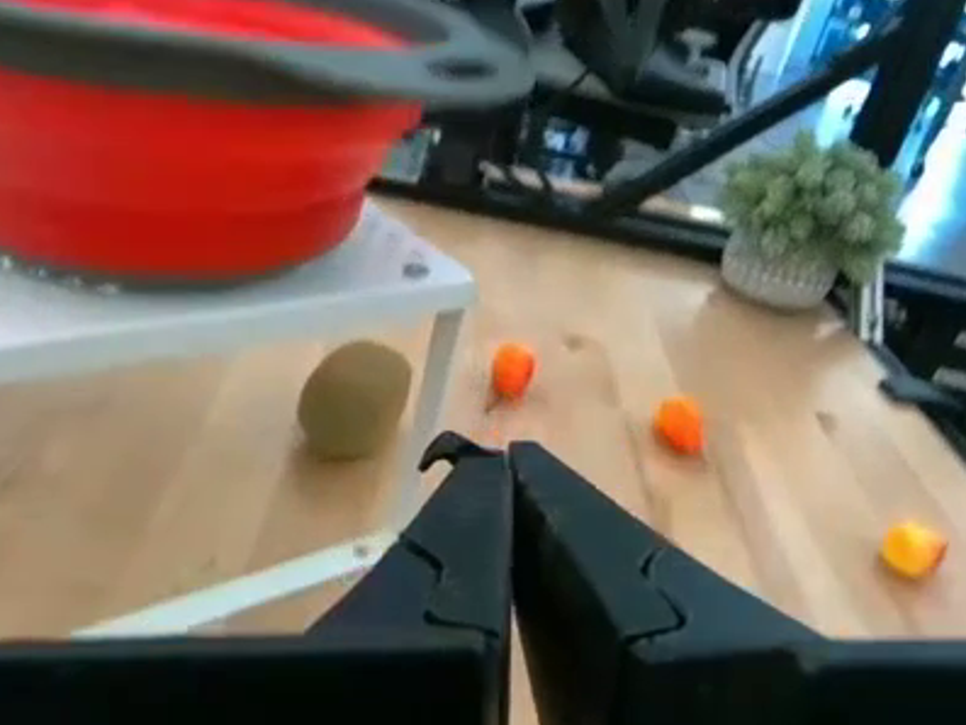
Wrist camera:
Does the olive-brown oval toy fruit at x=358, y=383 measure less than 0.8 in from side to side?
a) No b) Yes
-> a) No
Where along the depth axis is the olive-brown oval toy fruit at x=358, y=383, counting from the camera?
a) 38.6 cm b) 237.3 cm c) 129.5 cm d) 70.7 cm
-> a) 38.6 cm
